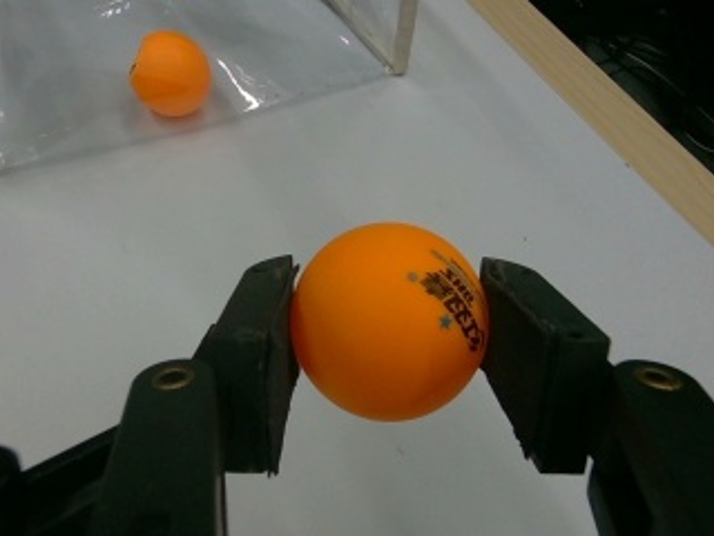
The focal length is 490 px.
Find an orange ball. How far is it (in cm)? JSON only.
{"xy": [389, 324], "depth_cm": 8.1}
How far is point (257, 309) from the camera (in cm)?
8.3
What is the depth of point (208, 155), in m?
0.248
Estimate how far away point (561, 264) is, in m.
0.258
